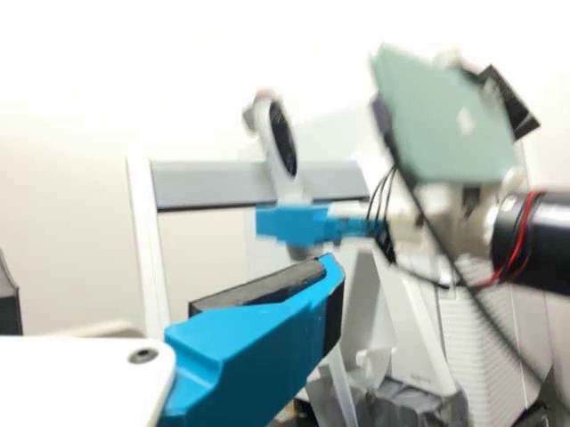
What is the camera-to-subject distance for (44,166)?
1111 millimetres

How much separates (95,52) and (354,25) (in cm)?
76.9

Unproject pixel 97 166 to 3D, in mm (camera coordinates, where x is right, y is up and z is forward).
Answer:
(-558, 140, 1166)

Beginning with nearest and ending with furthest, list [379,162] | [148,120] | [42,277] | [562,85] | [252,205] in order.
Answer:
[252,205] < [379,162] < [562,85] < [42,277] < [148,120]

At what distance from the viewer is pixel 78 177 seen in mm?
1144

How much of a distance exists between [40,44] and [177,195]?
1062 millimetres

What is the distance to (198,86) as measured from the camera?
4.112 ft

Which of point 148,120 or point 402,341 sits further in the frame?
point 148,120

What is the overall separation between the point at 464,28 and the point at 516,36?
0.332 ft

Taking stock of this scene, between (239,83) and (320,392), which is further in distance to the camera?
(239,83)

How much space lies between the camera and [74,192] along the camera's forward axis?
3.724 ft

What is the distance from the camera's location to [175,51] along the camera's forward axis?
1.237 m

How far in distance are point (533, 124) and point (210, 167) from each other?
1.188ft

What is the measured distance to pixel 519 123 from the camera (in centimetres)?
43.0

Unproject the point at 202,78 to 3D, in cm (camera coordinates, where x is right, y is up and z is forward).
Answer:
(-26.5, 43.5, 125.5)

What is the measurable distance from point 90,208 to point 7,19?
0.571 meters

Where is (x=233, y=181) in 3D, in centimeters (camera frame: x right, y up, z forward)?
(-5.4, 3.4, 40.6)

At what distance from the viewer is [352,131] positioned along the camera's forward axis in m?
0.517

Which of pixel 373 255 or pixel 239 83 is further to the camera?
pixel 239 83

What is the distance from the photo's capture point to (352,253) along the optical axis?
1.752 ft

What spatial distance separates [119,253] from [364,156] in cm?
90.9

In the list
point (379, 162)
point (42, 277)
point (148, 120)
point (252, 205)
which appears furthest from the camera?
point (148, 120)

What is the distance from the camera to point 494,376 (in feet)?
1.469
